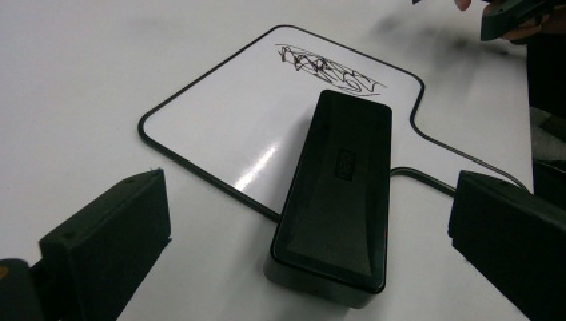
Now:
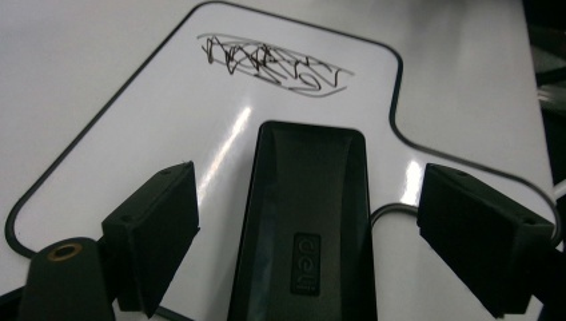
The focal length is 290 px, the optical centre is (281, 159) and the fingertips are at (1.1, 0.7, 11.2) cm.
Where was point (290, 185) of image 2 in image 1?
[339, 124]
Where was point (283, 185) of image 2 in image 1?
[334, 122]
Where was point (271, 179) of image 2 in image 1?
[326, 118]
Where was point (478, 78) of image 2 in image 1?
[483, 108]
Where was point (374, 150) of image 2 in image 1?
[397, 133]
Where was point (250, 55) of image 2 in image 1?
[312, 62]
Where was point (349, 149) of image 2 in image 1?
[380, 115]
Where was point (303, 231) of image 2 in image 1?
[345, 148]
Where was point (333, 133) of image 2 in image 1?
[370, 104]
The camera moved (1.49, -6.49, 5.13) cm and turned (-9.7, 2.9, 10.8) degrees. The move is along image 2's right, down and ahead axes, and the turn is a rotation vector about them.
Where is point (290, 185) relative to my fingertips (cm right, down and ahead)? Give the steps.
In image 1: (339, 124)
Lens distortion: small
Corrected for the turn = (339, 124) rotated by (9.7, -2.9, -10.8) degrees = (313, 64)
Parallax in y = 64 − 185 = -121 px
Pixels from centre = 64 − 159 = -95 px
Depth = (focal length × move down − pixels from centre × move ahead) ÷ parallax = (290 × (-6.49) − (-95) × 5.13) ÷ (-121) = (-1882.1 − (-487.35)) ÷ (-121) = -1394.75 ÷ (-121) = 11.5 cm
Right of the camera = (x − centre x) × depth ÷ focal length = (290 − 281) × 11.5 ÷ 290 = 0.4 cm
Down from the camera = (y − centre y) × depth ÷ focal length = (185 − 159) × 11.5 ÷ 290 = 1.0 cm
From the fingertips = (right, down, depth) − fingertips = (0.4, 1.0, 11.5) − (1.1, 0.7, 11.2) = (-0.7, 0.3, 0.3) cm
Would closing now pinch that exact spot? yes
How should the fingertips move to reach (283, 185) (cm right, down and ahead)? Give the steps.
In image 1: (334, 122)
Lens distortion: small
Corrected for the turn = (334, 122) rotated by (9.7, -2.9, -10.8) degrees = (308, 63)
Parallax in y = 63 − 185 = -122 px
Pixels from centre = 63 − 159 = -96 px
Depth = (focal length × move down − pixels from centre × move ahead) ÷ parallax = (290 × (-6.49) − (-96) × 5.13) ÷ (-122) = (-1882.1 − (-492.48)) ÷ (-122) = -1389.62 ÷ (-122) = 11.4 cm
Right of the camera = (x − centre x) × depth ÷ focal length = (283 − 281) × 11.4 ÷ 290 = 0.1 cm
Down from the camera = (y − centre y) × depth ÷ focal length = (185 − 159) × 11.4 ÷ 290 = 1.0 cm
From the fingertips = (right, down, depth) − fingertips = (0.1, 1.0, 11.4) − (1.1, 0.7, 11.2) = (-1.0, 0.3, 0.2) cm
Would closing now pinch that exact spot? yes
